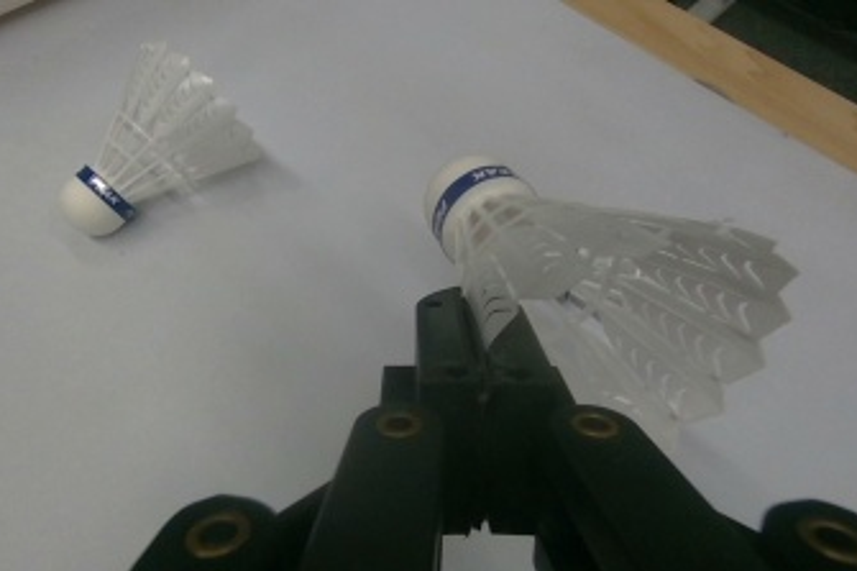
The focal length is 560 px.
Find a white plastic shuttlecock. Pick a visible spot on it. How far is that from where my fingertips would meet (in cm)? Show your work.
Where the fingertips would meet: at (452, 338), depth ≈ 11.2 cm
White plastic shuttlecock: at (645, 288), depth ≈ 12.7 cm
Forward = object depth − fingertip depth = 12.7 − 11.2 = 1.5 cm
Right of the fingertips ≈ 4.6 cm
Down from the fingertips ≈ -1.1 cm
Distance = √(forward² + right² + down²) = √(1.5² + 4.6² + (-1.1)²) = 5.0 cm
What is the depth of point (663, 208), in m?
0.28
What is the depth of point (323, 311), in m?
0.24
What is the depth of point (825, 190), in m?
0.30
